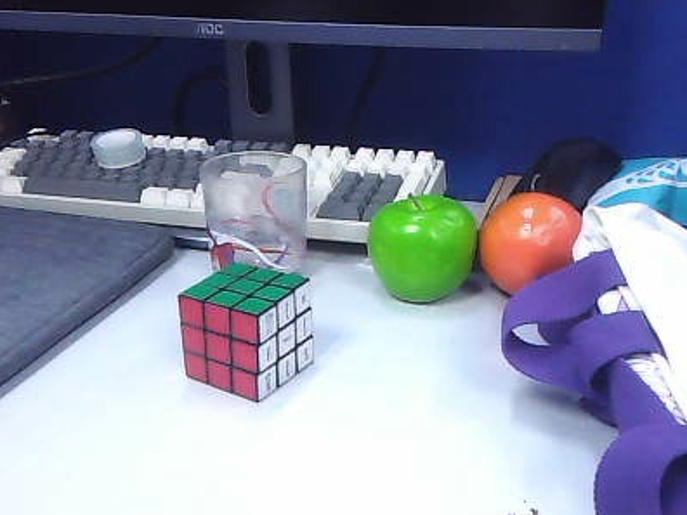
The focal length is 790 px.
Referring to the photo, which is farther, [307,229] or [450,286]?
[307,229]

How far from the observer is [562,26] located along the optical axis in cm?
57.2

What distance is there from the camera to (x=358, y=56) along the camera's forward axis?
74.7 cm

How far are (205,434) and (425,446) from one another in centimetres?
11.8

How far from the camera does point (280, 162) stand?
63.0cm

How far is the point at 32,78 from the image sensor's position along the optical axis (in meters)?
0.790

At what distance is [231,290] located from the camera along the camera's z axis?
18.07 inches

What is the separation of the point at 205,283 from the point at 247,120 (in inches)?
13.22

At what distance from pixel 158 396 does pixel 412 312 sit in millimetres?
186

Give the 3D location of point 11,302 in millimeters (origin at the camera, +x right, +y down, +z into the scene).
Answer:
(-219, 30, 528)

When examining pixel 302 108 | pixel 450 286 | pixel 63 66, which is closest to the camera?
pixel 450 286

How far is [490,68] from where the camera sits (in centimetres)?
71.8

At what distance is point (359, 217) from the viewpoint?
0.624 metres

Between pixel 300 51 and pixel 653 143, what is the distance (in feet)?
1.096

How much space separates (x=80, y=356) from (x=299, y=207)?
18.5cm

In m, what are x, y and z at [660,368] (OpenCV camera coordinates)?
(0.149, 0.052, 0.366)

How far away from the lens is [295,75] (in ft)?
2.475

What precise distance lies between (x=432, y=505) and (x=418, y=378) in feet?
0.372

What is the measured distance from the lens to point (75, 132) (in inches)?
31.77

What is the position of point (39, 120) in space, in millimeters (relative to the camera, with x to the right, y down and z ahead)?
(-325, -146, 863)

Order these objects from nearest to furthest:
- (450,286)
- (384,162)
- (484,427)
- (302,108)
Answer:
(484,427), (450,286), (384,162), (302,108)

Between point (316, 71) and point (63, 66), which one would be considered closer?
point (316, 71)

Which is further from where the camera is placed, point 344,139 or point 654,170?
point 344,139
